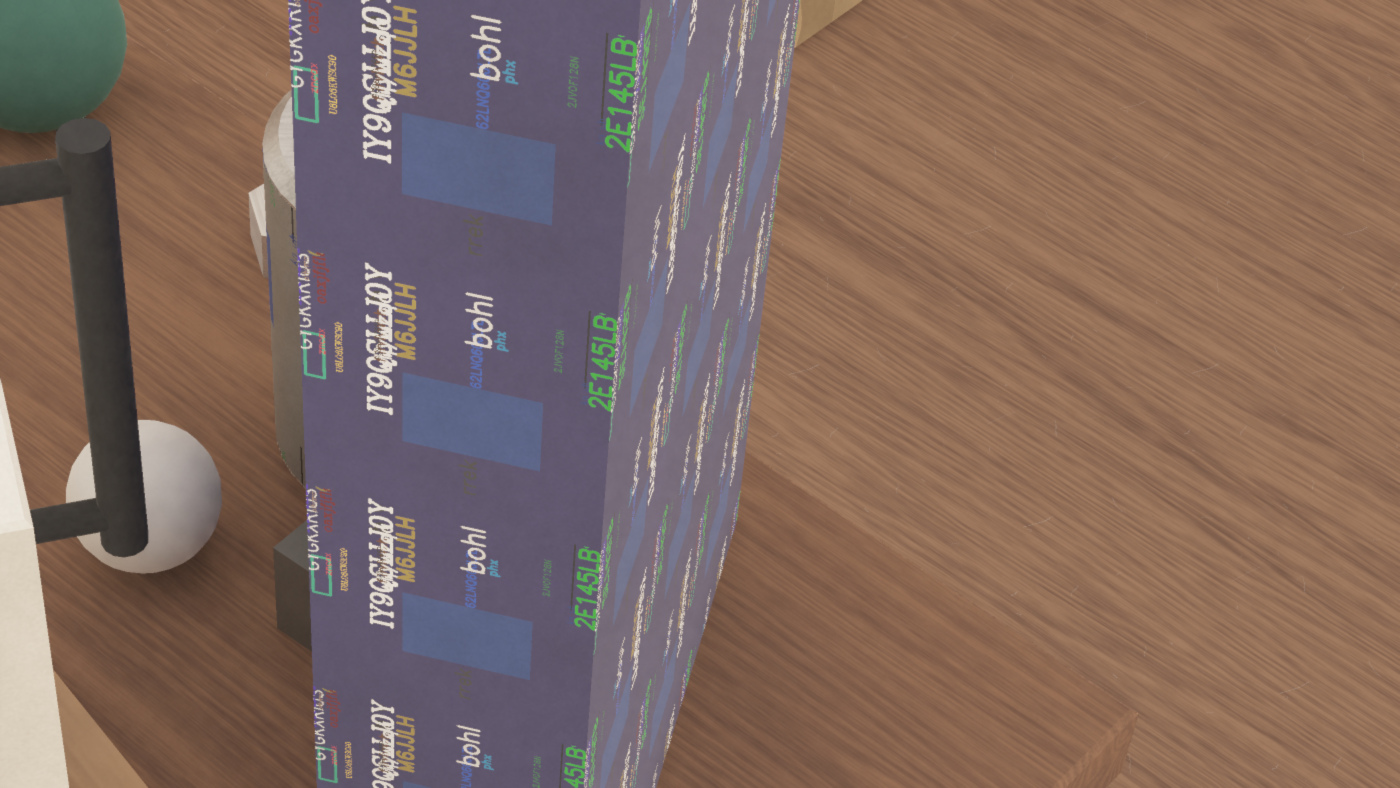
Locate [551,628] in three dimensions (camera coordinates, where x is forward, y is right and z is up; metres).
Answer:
(0.546, -0.028, -0.044)

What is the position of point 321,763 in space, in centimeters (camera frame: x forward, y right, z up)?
(59.3, -7.7, -7.5)

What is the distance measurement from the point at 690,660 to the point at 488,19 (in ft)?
1.065

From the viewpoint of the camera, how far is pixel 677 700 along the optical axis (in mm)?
734

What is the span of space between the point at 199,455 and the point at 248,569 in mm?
37

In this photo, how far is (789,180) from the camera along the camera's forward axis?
215.9cm

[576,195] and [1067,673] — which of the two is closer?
[576,195]

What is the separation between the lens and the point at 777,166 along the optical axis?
27.33 inches

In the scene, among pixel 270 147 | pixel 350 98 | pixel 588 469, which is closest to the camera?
pixel 350 98

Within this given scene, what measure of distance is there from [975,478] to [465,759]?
4.592 ft

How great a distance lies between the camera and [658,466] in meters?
0.587

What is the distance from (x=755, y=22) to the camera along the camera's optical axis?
1.929ft

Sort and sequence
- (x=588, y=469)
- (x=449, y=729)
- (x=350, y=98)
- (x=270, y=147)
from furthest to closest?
(x=270, y=147), (x=449, y=729), (x=588, y=469), (x=350, y=98)

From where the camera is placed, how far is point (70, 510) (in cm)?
65.9

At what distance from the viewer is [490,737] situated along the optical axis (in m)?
0.574

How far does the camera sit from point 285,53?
2.219m

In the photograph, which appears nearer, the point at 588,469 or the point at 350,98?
the point at 350,98

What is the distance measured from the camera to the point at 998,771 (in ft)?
2.426

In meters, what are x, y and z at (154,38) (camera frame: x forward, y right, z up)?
(2.220, -0.415, 0.271)

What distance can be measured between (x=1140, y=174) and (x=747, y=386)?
1.498 meters

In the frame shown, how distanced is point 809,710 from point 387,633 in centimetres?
21.2

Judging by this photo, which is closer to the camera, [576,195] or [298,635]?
[576,195]

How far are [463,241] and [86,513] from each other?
0.210 meters
